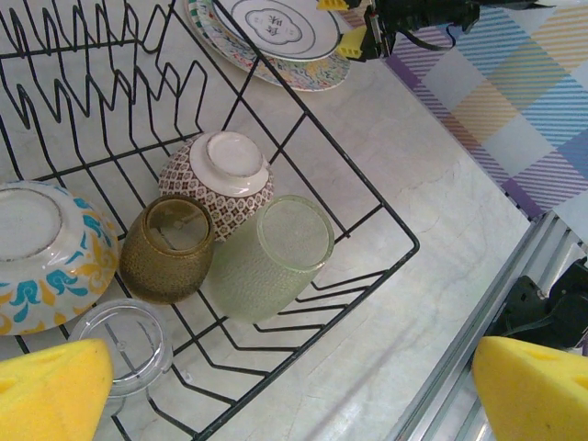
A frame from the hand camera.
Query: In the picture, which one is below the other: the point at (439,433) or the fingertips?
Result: the point at (439,433)
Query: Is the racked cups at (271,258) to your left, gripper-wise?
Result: yes
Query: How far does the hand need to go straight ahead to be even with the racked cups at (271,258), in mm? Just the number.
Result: 131
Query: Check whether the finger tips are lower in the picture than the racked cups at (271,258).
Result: yes
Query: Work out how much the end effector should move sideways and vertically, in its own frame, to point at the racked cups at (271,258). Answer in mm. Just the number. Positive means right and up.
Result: [-12, -51]
